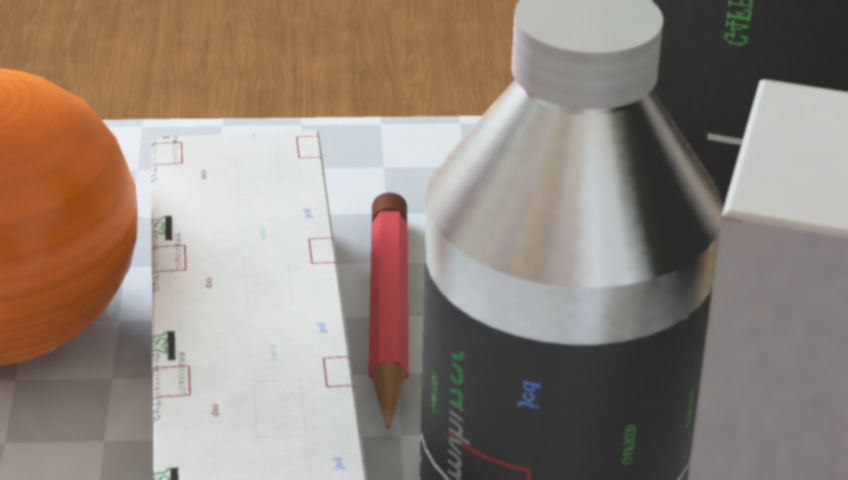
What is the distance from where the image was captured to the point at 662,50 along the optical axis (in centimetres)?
47.7

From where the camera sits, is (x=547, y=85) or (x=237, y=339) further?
(x=237, y=339)

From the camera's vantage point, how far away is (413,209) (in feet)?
1.99

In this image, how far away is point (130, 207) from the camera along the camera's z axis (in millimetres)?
526

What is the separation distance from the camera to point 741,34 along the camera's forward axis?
46.3 centimetres

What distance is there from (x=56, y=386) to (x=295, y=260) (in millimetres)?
74

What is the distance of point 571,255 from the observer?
40.3 centimetres

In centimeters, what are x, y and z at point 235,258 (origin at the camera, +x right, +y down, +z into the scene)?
(-4.9, 0.5, 52.3)

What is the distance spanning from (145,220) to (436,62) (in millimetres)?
1397

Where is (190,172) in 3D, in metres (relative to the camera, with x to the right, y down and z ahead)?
(-0.065, -0.019, 0.557)

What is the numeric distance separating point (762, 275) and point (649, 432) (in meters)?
0.15

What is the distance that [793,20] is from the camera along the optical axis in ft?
1.51

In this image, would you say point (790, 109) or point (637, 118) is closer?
point (790, 109)

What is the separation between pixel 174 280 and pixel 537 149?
144mm

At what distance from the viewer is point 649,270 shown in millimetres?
406

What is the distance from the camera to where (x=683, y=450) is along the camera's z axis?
1.468ft

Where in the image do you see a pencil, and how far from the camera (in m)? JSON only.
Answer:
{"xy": [389, 301], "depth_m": 0.551}
